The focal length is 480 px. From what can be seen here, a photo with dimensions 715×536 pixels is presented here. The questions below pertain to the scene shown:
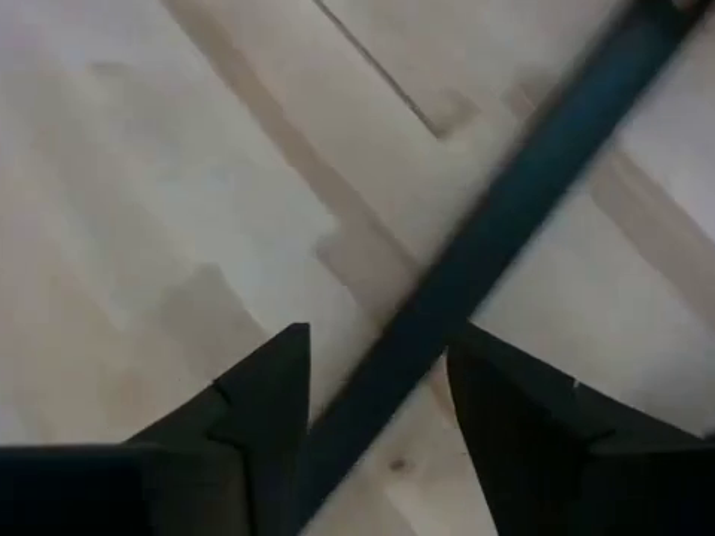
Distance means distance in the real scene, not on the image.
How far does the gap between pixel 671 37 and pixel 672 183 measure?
1.85 inches

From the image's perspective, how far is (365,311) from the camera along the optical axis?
160mm

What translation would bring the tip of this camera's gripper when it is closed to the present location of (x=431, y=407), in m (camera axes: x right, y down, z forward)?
(0.016, 0.026, 0.045)

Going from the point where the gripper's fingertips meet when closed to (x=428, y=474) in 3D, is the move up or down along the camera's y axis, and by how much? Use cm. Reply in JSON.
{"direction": "down", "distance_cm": 4.7}

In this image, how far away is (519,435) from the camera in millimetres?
73

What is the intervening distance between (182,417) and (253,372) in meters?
0.016

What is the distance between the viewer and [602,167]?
155 millimetres

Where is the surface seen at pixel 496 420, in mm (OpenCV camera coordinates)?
(23, 25, 81)

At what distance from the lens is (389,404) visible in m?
0.155

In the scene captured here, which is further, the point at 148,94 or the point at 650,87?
the point at 148,94

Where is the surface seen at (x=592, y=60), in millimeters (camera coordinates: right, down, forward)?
(76, -68, 158)

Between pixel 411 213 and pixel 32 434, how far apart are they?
156 millimetres

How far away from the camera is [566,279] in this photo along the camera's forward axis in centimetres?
15.3

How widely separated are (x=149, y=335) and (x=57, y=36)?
12.4 centimetres

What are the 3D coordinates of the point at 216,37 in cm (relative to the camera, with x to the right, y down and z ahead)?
(-5.2, -8.5, 17.6)

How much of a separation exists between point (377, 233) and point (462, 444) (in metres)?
0.072

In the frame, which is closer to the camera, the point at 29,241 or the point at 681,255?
the point at 681,255

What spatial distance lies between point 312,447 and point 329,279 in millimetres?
54

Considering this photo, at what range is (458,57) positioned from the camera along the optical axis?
0.539ft

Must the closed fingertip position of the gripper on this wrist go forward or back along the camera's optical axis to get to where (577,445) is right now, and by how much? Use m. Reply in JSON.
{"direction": "back", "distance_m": 0.051}

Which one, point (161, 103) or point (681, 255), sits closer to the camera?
point (681, 255)

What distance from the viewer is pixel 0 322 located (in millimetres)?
175

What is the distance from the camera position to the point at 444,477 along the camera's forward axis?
0.152m

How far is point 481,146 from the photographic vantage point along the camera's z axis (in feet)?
0.527

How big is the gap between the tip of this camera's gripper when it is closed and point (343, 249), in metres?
0.060
